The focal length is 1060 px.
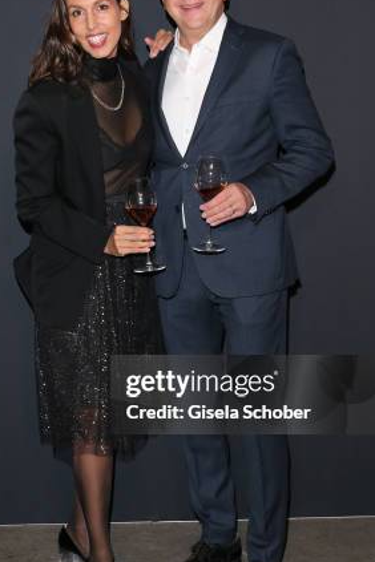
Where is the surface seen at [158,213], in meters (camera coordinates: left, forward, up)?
(0.09, 3.14, 0.20)

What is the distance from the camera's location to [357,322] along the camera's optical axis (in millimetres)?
3670

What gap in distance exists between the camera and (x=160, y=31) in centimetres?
339

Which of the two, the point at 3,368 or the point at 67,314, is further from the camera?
the point at 3,368

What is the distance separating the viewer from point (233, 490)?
340cm

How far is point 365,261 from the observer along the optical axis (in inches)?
143

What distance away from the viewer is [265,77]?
3021mm

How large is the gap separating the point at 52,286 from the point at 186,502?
1.13m

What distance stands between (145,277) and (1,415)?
88 centimetres

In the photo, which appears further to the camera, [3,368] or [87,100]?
[3,368]

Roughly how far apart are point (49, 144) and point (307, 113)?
29.3 inches

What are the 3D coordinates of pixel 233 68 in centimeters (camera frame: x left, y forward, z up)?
(-13, 304, 61)

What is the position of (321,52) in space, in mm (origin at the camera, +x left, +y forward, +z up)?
(-442, 3482, 756)

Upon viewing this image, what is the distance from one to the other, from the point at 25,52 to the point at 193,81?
66 cm

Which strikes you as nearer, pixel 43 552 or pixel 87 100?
pixel 87 100

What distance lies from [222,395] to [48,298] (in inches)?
27.7

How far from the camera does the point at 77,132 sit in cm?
298

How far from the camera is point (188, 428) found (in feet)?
11.0

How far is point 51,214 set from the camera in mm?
2992

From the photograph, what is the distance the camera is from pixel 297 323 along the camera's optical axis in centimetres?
366

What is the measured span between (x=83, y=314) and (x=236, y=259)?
1.54 ft
